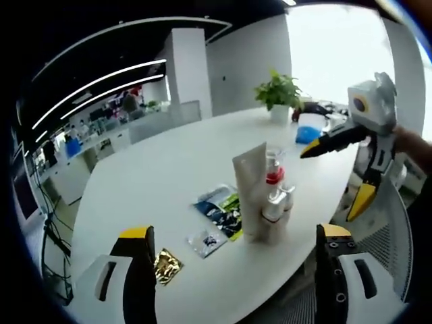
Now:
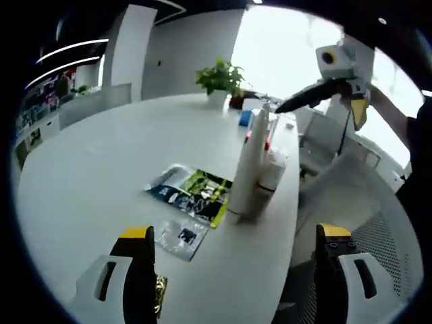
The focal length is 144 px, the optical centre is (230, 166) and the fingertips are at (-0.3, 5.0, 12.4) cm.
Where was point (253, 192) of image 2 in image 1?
[259, 219]
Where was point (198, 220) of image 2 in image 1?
[223, 232]
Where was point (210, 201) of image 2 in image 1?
[238, 219]
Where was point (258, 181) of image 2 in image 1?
[261, 212]
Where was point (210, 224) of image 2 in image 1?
[230, 237]
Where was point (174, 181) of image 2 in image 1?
[216, 199]
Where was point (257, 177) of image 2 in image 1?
[260, 209]
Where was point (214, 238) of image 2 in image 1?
[229, 248]
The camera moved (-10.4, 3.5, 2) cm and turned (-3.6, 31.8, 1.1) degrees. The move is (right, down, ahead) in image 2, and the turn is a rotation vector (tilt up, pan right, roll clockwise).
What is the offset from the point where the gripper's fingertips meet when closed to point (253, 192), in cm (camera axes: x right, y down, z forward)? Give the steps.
Same point in image 1: (259, 219)
Lens distortion: small
With the camera's turn undone = (259, 219) rotated by (3.6, -31.8, -1.1) degrees = (178, 211)
Disparity in x = 178 - 253 = -75 px
Pixels from centre = 178 - 230 = -52 px
Depth = (focal length × move right - pixels from centre × move ahead) / disparity = (144 × (-10.4) - (-52) × 2) / (-75) = (-1497.6 - (-104)) / (-75) = -1393.6 / (-75) = 18.6 cm
Right of the camera = (x - centre x) × depth / focal length = (253 - 230) × 18.6 / 144 = 3.0 cm
Down from the camera = (y - centre y) × depth / focal length = (192 - 166) × 18.6 / 144 = 3.4 cm
Offset = (right, down, depth) - fingertips = (3.0, 3.4, 18.6) - (-0.3, 5.0, 12.4) = (3.3, -1.6, 6.2) cm
Would the fingertips close on that exact spot? no
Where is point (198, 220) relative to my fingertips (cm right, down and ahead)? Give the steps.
Same point in image 1: (223, 232)
Lens distortion: small
With the camera's turn undone = (223, 232) rotated by (3.6, -31.8, -1.1) degrees = (134, 234)
Disparity in x = 134 - 198 = -64 px
Pixels from centre = 134 - 230 = -96 px
Depth = (focal length × move right - pixels from centre × move ahead) / disparity = (144 × (-10.4) - (-96) × 2) / (-64) = (-1497.6 - (-192)) / (-64) = -1305.6 / (-64) = 20.4 cm
Right of the camera ≈ -4.9 cm
Down from the camera ≈ 8.4 cm
Offset = (right, down, depth) - fingertips = (-4.9, 8.4, 20.4) - (-0.3, 5.0, 12.4) = (-4.6, 3.4, 8.0) cm
Would the fingertips close on that exact spot? no
